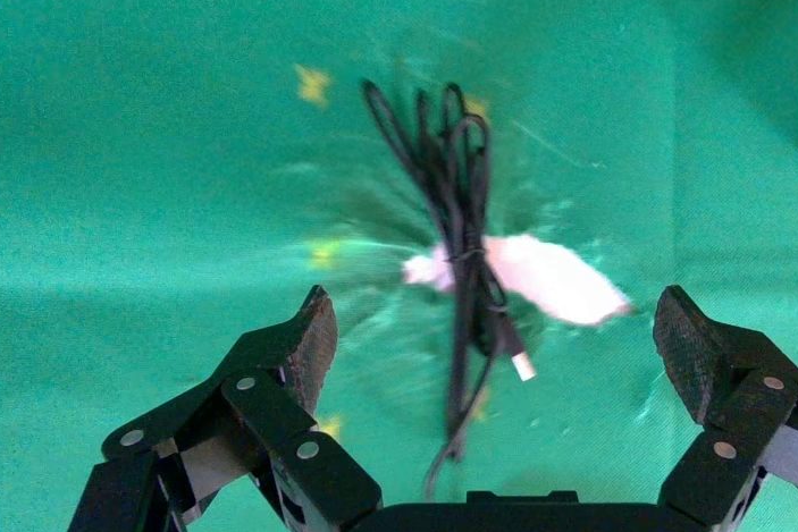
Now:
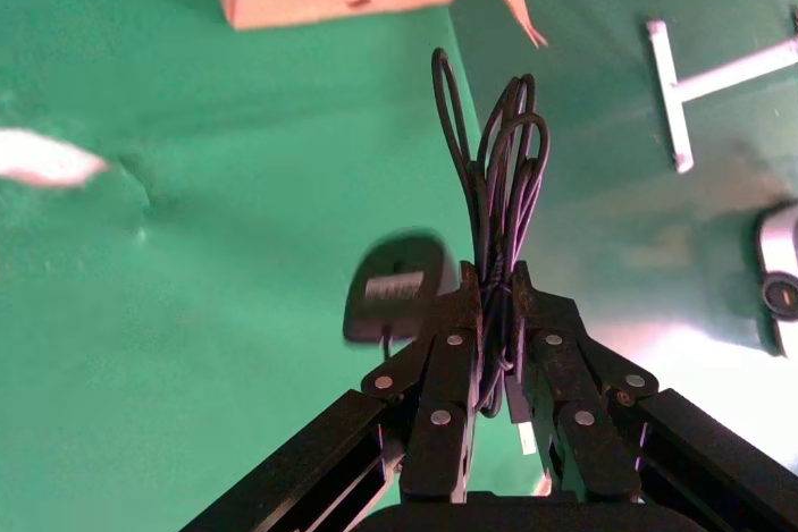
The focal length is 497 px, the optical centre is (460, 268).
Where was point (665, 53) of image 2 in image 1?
out of view
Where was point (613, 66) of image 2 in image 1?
out of view
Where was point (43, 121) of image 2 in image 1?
[587, 243]
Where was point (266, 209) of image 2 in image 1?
hidden
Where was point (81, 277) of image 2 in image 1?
[563, 445]
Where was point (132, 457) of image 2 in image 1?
out of view
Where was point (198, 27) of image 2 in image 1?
[773, 151]
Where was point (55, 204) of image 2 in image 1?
[567, 348]
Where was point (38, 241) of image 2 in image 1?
[537, 390]
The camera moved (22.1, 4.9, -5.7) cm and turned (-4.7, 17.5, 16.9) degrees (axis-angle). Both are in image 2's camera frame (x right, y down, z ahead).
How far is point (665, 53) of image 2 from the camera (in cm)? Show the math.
Match in image 1: out of view, so can't triangulate
Depth by eye ≈ 54.1 cm
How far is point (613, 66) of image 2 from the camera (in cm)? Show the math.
Match in image 1: out of view, so can't triangulate
Depth by eye ≈ 50.5 cm
